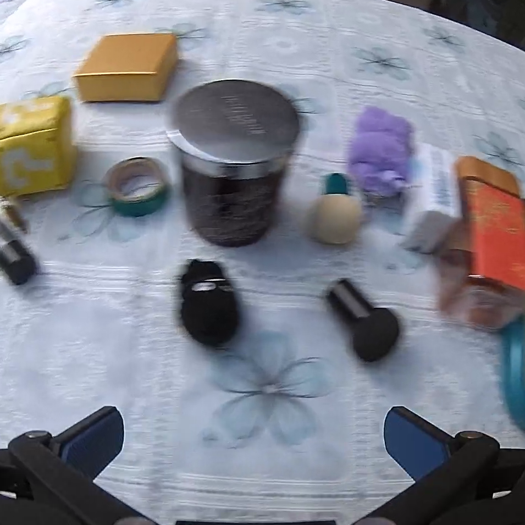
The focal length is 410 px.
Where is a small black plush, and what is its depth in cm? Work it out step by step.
Location: (208, 310)
Edge pixels: (180, 304), (239, 303)
Size in the image = √((239 - 180)² + (304 - 303)²) = 59 px
Physical size ≈ 3.6 cm
Distance from the camera = focal length · physical size / size in the image = 410 · 3.6 / 59 = 25.0 cm
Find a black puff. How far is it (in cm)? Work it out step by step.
Location: (364, 319)
Edge pixels: (347, 279), (387, 355)
Size in the image = √((387 - 347)² + (355 - 279)²) = 86 px
Physical size ≈ 5.7 cm
Distance from the camera = focal length · physical size / size in the image = 410 · 5.7 / 86 = 27.2 cm
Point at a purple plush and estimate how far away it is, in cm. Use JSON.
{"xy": [380, 150], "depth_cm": 30.2}
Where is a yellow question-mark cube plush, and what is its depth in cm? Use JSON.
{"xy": [28, 145], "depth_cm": 24.9}
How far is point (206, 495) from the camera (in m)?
0.230
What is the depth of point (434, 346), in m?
0.281
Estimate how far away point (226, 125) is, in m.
0.221
